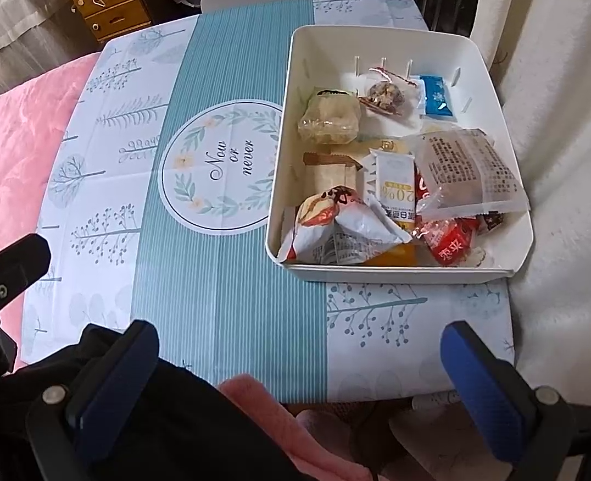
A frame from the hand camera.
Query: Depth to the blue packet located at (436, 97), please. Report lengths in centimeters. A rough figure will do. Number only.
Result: 39
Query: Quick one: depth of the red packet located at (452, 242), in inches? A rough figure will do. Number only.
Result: 12
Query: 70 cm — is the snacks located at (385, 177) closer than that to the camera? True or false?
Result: True
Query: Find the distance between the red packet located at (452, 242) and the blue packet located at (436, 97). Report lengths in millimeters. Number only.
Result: 222
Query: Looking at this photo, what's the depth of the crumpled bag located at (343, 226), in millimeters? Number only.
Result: 273
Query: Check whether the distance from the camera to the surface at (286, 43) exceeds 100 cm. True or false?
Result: False
